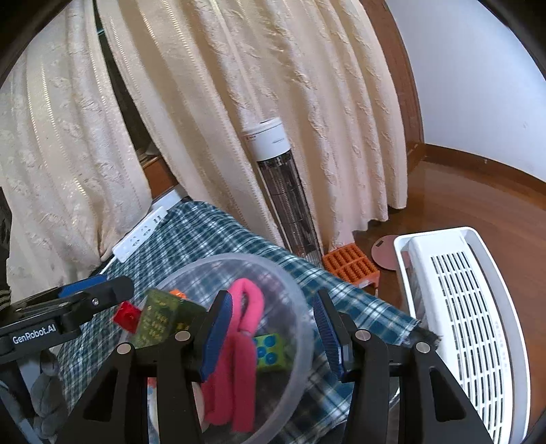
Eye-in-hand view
Along the optical axis, the surface at x=433, y=303 is offset behind the surface at x=327, y=328 by 0.155 m.
The surface at x=125, y=178 is at a depth of 0.388 m.
Along the camera's viewing axis, the surface at x=249, y=385 is 0.120 m out.
The image puts the surface at x=367, y=217 at a depth of 1.158 m.
Of the surface at x=320, y=224 and the surface at x=160, y=170, nearest the camera position is the surface at x=160, y=170.
